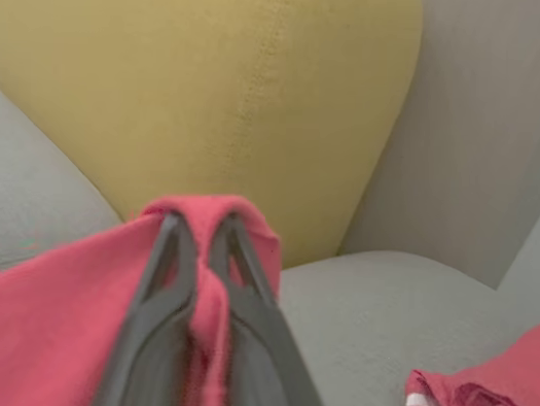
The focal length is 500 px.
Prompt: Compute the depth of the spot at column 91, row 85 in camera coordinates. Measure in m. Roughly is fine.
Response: 0.62 metres

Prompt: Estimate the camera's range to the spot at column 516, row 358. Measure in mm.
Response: 382 millimetres

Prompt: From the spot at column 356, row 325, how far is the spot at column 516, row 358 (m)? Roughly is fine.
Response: 0.11 metres

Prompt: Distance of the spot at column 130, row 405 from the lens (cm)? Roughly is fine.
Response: 6 centimetres

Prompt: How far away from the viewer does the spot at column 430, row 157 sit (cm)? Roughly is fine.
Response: 69 centimetres

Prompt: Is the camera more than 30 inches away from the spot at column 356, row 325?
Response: No

